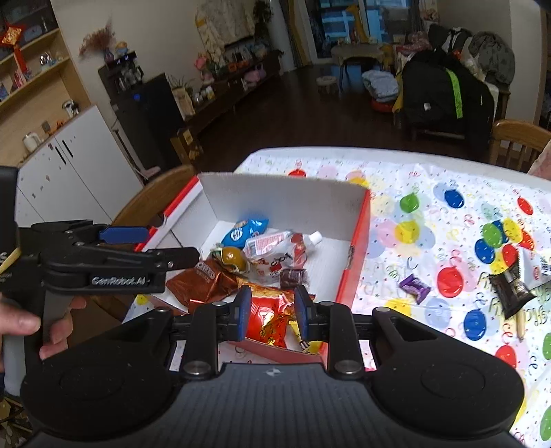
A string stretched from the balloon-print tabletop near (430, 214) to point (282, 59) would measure 4474 millimeters.
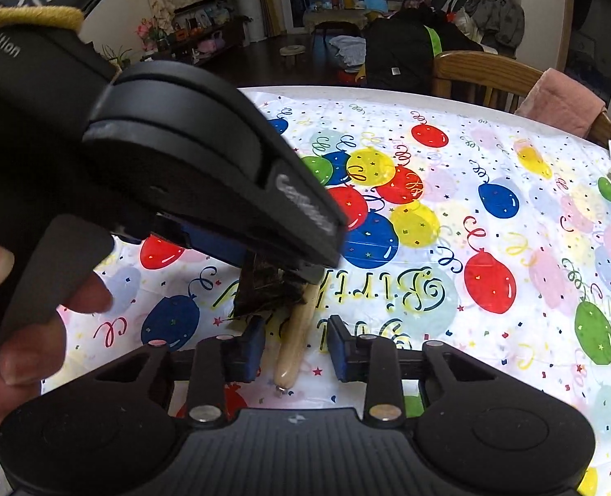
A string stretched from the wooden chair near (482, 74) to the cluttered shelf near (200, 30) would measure 3506 millimeters.
